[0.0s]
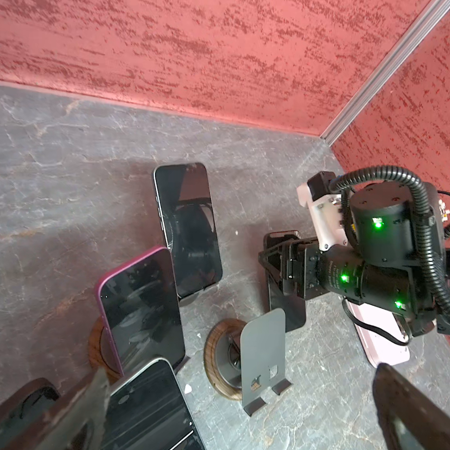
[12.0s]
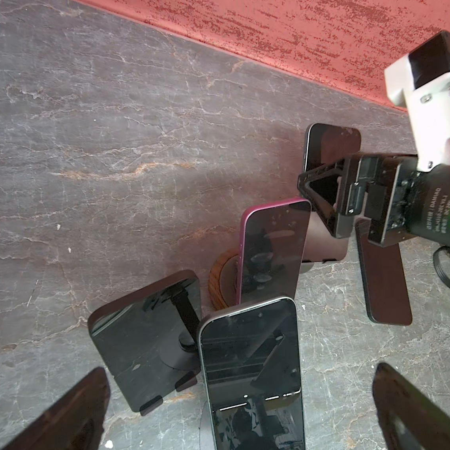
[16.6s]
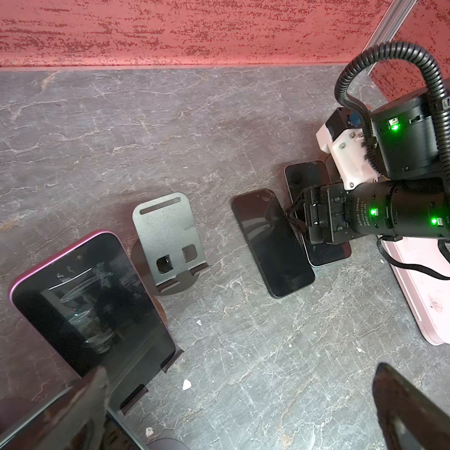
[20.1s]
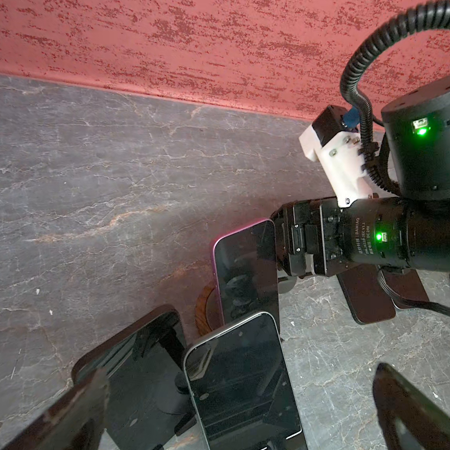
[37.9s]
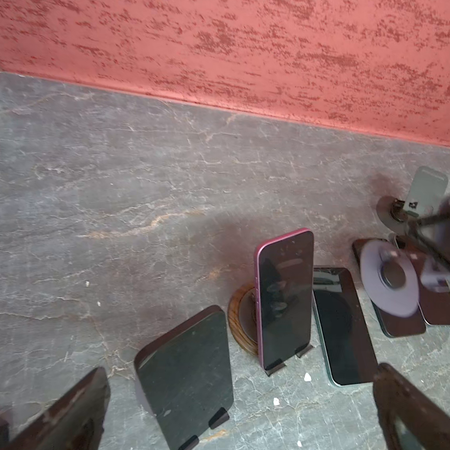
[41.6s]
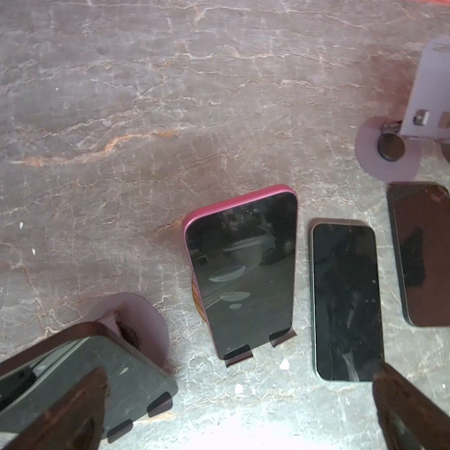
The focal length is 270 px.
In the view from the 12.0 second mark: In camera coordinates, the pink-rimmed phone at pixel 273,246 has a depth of 24.2 centimeters.
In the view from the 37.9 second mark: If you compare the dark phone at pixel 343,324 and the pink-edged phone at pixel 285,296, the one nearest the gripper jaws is the pink-edged phone.
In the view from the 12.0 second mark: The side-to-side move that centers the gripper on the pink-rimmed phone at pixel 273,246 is 3.1 centimeters right.
